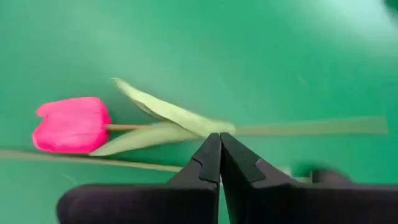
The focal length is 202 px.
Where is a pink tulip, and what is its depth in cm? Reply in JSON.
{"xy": [69, 124], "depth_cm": 13.1}
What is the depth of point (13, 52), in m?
0.15
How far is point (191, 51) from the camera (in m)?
0.18
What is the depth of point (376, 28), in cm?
24.5
